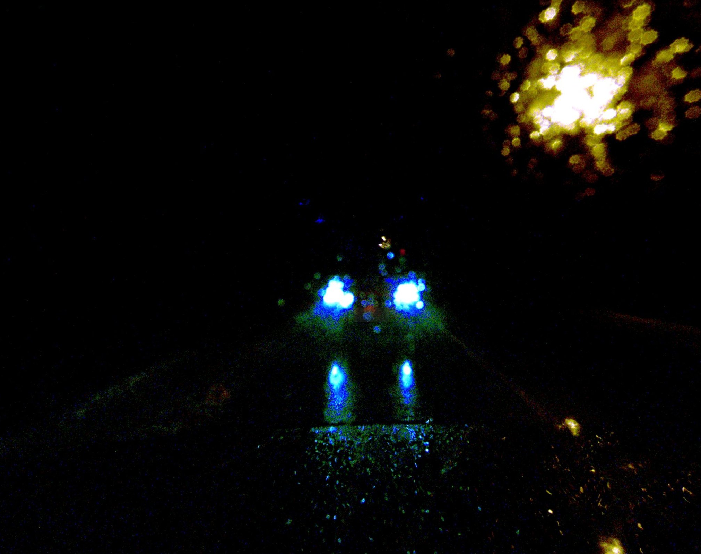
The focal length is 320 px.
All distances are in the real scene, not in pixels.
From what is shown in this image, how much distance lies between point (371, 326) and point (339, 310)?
0.71 m

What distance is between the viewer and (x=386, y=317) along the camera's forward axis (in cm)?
603

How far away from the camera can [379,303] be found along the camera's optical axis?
6094mm

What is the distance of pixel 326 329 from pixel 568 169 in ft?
34.5

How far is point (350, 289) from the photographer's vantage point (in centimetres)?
677

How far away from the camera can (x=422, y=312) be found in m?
9.74

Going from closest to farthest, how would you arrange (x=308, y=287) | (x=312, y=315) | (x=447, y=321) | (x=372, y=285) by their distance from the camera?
(x=372, y=285) → (x=447, y=321) → (x=312, y=315) → (x=308, y=287)

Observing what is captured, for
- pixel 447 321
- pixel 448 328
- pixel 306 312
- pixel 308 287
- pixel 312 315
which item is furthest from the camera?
pixel 308 287

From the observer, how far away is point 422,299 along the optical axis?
506 inches

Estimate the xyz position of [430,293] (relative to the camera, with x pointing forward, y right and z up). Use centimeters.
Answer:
(1518, 389, -79)

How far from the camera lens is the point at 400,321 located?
6105 mm

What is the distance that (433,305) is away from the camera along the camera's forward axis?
11114 millimetres

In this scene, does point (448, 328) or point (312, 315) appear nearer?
point (448, 328)

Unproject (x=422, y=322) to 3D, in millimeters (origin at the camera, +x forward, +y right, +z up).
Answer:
(8294, 1898, -1188)

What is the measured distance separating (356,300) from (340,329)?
2.12 feet

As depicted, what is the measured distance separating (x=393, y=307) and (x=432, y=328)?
177 cm

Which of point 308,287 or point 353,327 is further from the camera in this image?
point 308,287

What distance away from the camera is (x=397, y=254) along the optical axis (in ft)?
251

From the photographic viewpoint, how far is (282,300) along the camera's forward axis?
516 inches

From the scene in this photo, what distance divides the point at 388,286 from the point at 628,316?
21.8 feet

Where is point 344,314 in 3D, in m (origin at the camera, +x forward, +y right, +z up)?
(6.03, -0.12, -0.71)

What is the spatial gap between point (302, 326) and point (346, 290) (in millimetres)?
2184
